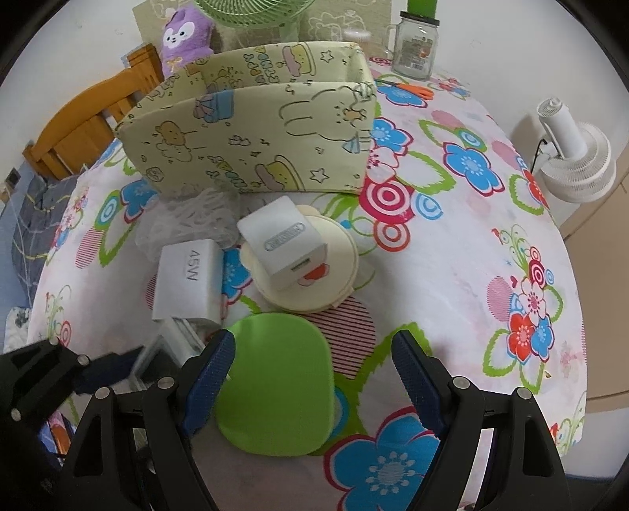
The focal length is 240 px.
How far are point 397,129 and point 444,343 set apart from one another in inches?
9.22

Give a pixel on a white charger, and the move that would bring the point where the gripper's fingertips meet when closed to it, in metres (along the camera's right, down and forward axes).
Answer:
(280, 241), offset (-0.020, -0.052, 0.009)

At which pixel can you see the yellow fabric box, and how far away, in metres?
(252,137), 0.139 metres

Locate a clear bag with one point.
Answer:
(189,220)

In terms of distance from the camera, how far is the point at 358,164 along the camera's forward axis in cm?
15.8

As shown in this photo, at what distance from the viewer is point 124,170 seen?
24.7 centimetres

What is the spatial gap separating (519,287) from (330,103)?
0.669ft

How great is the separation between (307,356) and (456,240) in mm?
146

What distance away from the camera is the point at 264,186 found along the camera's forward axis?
0.187 metres

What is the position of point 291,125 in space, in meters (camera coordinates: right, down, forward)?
(-0.013, -0.089, 0.131)

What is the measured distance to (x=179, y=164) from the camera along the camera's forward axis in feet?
0.524

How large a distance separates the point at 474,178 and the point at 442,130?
0.089 meters

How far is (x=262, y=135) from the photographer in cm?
13.8

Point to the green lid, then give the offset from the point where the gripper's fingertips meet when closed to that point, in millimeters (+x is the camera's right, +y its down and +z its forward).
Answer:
[275, 386], offset (-23, 32, 1)

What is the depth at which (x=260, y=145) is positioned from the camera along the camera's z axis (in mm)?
145

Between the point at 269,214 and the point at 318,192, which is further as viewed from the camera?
the point at 318,192

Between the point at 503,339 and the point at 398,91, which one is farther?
the point at 398,91

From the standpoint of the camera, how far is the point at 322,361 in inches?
5.32

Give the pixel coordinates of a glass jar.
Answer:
[414,46]

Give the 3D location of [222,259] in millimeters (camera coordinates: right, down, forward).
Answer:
(-65, -7, 166)

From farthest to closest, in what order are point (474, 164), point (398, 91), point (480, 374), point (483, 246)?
point (398, 91)
point (474, 164)
point (483, 246)
point (480, 374)

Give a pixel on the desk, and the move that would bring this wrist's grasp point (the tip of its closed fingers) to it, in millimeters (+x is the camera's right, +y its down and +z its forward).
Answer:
(452, 275), offset (103, -32, 30)

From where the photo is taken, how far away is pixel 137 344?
0.149 meters
